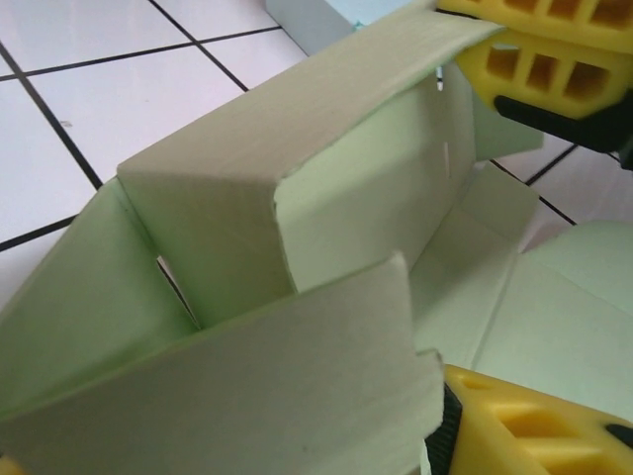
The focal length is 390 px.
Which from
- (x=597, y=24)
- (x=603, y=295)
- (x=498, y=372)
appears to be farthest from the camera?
(x=603, y=295)

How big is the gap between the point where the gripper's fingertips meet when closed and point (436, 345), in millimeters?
77

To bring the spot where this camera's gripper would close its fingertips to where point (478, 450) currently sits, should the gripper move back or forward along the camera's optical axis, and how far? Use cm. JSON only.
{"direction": "back", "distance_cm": 3.1}

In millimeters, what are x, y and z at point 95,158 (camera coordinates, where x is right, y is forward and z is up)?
(-99, 175, 36)

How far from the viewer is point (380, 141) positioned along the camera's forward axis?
158 mm

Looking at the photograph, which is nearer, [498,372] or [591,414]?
[591,414]

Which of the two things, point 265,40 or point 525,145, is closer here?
point 525,145

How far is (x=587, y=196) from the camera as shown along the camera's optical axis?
24.1cm

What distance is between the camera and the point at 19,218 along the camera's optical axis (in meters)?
0.149

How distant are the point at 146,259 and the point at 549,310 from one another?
17.1 cm

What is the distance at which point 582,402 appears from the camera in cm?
15.1

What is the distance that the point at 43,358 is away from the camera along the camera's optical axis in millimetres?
86

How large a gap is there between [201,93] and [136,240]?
0.141 m

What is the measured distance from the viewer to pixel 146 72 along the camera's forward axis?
0.721ft

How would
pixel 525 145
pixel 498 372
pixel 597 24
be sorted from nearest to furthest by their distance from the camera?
1. pixel 597 24
2. pixel 498 372
3. pixel 525 145

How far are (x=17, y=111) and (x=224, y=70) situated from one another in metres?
0.109

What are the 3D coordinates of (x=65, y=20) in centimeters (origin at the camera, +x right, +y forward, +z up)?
(-15.0, 23.3, 13.2)

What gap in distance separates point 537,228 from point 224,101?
7.36 inches

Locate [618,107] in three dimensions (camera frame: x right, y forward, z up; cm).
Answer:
(8.3, 10.5, 3.6)

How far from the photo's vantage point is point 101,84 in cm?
20.6

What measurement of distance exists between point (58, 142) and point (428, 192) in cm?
17.3

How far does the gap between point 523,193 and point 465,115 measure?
6.2cm

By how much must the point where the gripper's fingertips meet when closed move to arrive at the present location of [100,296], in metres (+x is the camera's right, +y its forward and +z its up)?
(-0.056, 0.006, 0.020)

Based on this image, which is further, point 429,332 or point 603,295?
point 603,295

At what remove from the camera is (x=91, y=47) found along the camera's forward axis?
22.2 cm

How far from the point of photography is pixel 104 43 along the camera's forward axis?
22.8 cm

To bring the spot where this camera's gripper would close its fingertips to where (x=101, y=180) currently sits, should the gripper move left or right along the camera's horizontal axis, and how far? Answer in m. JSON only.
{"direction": "left", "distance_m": 0.094}
